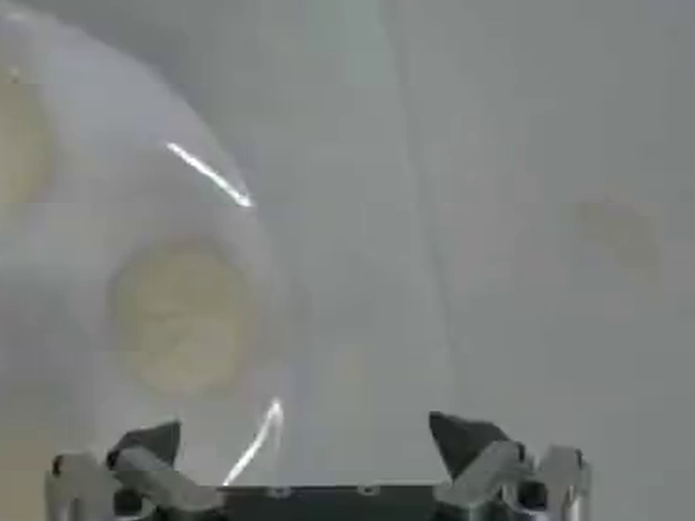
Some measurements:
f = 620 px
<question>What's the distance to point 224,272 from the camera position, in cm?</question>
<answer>36.6 cm</answer>
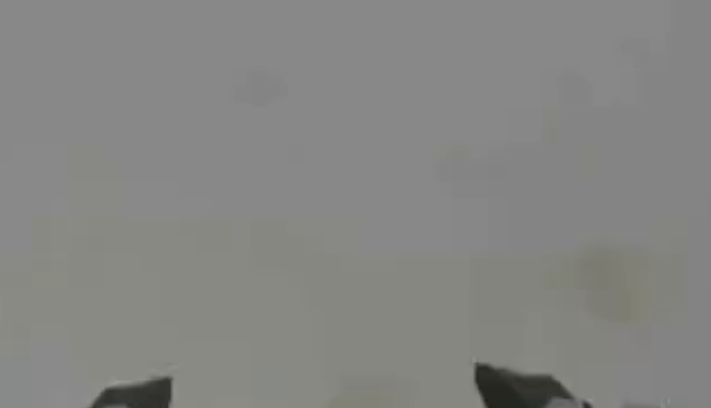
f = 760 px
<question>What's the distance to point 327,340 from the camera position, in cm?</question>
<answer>62.3 cm</answer>
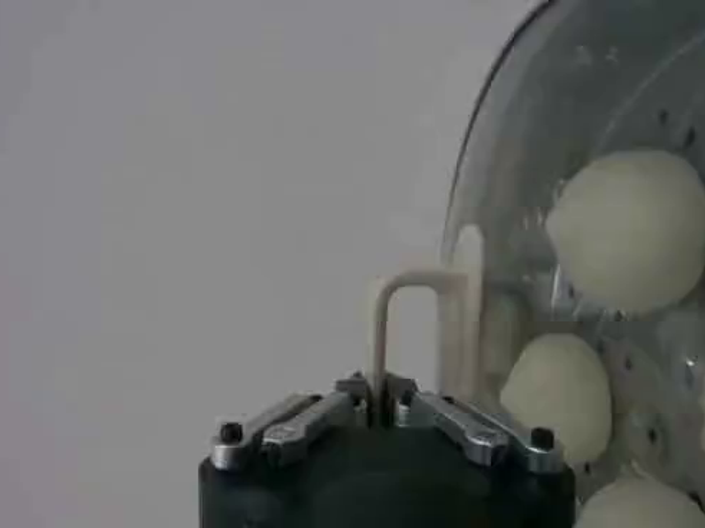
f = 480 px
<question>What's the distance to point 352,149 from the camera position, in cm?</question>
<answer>53.0 cm</answer>
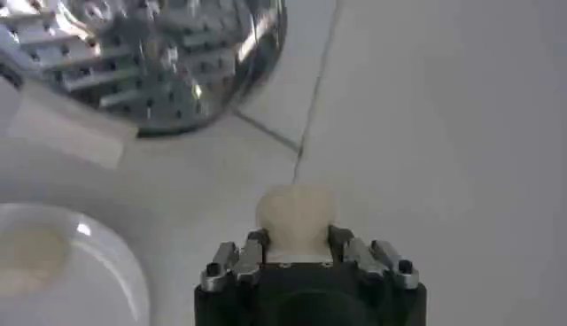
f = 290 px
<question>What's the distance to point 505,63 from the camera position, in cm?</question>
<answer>91.1 cm</answer>
